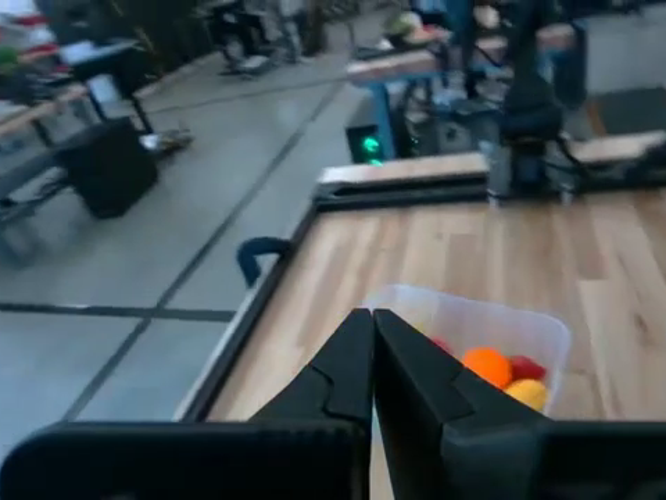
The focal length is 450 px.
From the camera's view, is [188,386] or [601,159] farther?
[188,386]

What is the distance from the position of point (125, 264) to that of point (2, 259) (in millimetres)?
1146

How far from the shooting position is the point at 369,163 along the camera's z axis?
2.227 meters

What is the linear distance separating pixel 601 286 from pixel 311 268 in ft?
1.274

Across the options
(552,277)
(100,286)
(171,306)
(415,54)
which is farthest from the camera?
(100,286)

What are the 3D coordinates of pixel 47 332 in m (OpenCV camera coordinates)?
(-1.392, 0.404, 2.187)

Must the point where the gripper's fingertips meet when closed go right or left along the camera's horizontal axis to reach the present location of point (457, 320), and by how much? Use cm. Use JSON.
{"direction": "right", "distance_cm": 12.9}

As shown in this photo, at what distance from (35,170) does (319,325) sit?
3.167m

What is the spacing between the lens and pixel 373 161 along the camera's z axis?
2205 mm

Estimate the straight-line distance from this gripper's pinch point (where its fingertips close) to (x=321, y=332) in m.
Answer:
0.474

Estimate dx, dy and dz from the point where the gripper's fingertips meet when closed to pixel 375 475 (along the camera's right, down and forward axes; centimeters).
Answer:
(2.7, 18.4, 29.4)

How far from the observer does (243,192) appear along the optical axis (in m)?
2.919

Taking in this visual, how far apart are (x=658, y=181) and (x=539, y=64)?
0.241 m

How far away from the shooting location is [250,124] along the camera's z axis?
3937mm

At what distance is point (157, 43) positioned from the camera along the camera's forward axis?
433.8 centimetres

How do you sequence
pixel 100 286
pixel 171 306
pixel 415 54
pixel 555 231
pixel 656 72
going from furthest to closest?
pixel 656 72 > pixel 100 286 > pixel 171 306 > pixel 415 54 > pixel 555 231

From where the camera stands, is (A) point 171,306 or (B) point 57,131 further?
(B) point 57,131

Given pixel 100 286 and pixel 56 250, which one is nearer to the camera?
pixel 100 286

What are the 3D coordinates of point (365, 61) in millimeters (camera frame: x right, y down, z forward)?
(125, -716, 1714)

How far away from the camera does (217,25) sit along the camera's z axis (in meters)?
4.872

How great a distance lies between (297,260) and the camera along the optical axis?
2.370 feet

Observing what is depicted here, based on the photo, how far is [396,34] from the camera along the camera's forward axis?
182.6 centimetres

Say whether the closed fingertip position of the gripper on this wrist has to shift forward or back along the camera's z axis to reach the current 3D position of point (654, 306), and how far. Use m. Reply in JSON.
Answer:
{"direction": "forward", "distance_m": 0.364}

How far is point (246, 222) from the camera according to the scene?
8.480 ft

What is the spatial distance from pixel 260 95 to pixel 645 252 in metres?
4.463

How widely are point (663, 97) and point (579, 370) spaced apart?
8.941 ft

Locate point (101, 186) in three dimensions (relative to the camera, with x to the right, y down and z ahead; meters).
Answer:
(-1.539, -0.420, 3.000)
